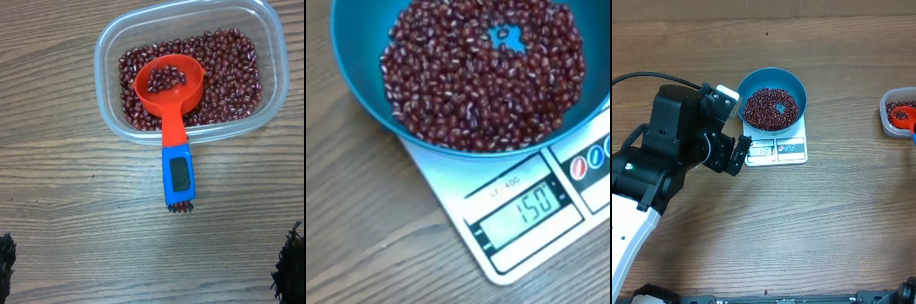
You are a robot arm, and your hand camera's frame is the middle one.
The camera is separated from the spot at (473, 195) by 13.0 in.
The camera is separated from the beans seen at (484, 62) by 12.7 in.
The distance of the beans seen at (484, 62) from the spot at (408, 223) is about 4.8 in.
The camera is separated from the spot at (551, 166) by 13.1 in.
The camera's distance to the spot at (408, 223) comes out to 13.6 in.
